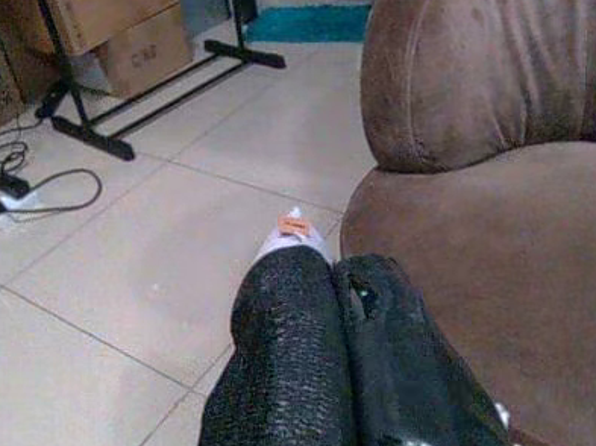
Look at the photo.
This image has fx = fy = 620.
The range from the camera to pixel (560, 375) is 571 mm.
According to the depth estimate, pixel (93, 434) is 1008 mm from the camera.
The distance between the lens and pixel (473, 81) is 809 mm.
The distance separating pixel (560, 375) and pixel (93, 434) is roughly 755 mm.
